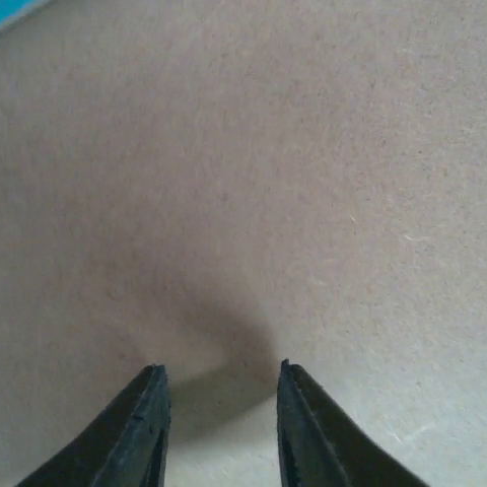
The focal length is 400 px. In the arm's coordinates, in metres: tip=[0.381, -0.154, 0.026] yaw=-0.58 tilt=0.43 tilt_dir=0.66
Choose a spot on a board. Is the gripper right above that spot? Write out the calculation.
Board: at (301, 152)
Going straight down, the gripper lands at: (214, 368)
Gap right in the picture ≈ 0.024 m
Gap up in the picture ≈ 0.059 m
Picture right, in the arm's axes = (cos(yaw), sin(yaw)) = (cos(-0.58), sin(-0.58)) = (0.836, -0.548)
Picture up, in the arm's axes = (-sin(yaw), cos(yaw)) = (0.548, 0.836)
Move = gap right · picture right + gap up · picture up = 0.024 · (0.836, -0.548) + 0.059 · (0.548, 0.836) = (0.052, 0.036) m
Target = tip + move = (0.381, -0.154) + (0.052, 0.036) = (0.433, -0.118) m
Length of the move = √(0.052² + 0.036²) = 0.063 m
Lined up (within 0.02 m)? 0.063 ≥ 0.02, so no
